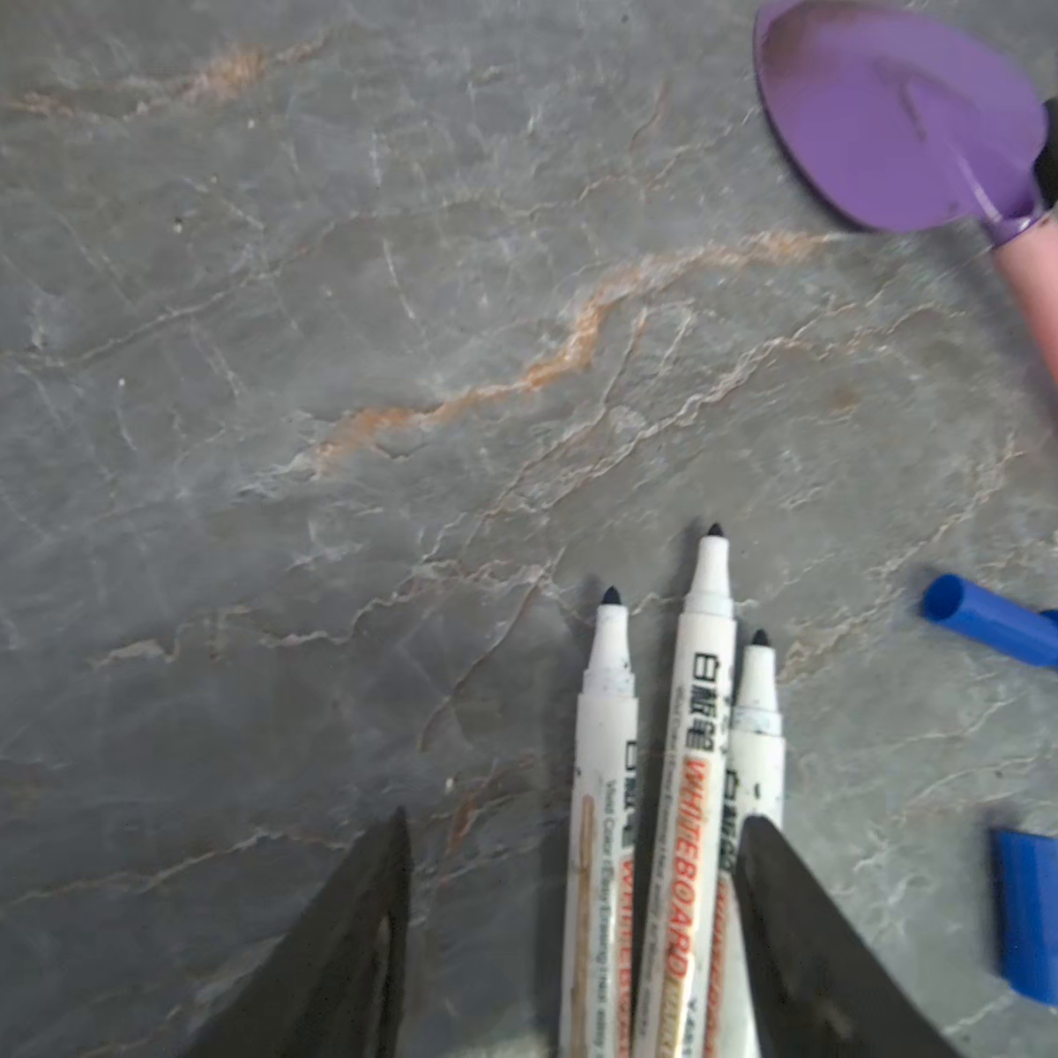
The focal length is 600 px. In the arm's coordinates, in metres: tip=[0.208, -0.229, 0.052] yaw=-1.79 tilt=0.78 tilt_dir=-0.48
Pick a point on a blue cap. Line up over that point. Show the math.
Blue cap: at (1038, 953)
Where the gripper would land: (507, 819)
Offset right in the picture ≈ 0.128 m
Offset up in the picture ≈ -0.033 m
Picture right, in the arm's axes = (cos(yaw), sin(yaw)) = (cos(-1.79), sin(-1.79)) = (-0.217, -0.976)
Picture up, in the arm's axes = (-sin(yaw), cos(yaw)) = (0.976, -0.217)
Move = offset right × picture right + offset up × picture up = 0.128 × (-0.217, -0.976) + (-0.033) × (0.976, -0.217) = (-0.060, -0.118) m
Goal = tip + move = (0.208, -0.229) + (-0.060, -0.118) = (0.148, -0.347) m
Length of the move = √((-0.060)² + (-0.118)²) = 0.132 m
Lined up before the move (within 0.02 m)? 0.132 ≥ 0.02, so no
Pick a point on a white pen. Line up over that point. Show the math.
White pen: at (697, 729)
Where the gripper would land: (507, 819)
Offset right in the picture ≈ 0.041 m
Offset up in the picture ≈ 0.017 m
Picture right, in the arm's axes = (cos(yaw), sin(yaw)) = (cos(-1.79), sin(-1.79)) = (-0.217, -0.976)
Picture up, in the arm's axes = (-sin(yaw), cos(yaw)) = (0.976, -0.217)
Move = offset right × picture right + offset up × picture up = 0.041 × (-0.217, -0.976) + 0.017 × (0.976, -0.217) = (0.008, -0.044) m
Goal = tip + move = (0.208, -0.229) + (0.008, -0.044) = (0.216, -0.273) m
Length of the move = √(0.008² + (-0.044)²) = 0.045 m
Lined up before the move (within 0.02 m)? 0.045 ≥ 0.02, so no
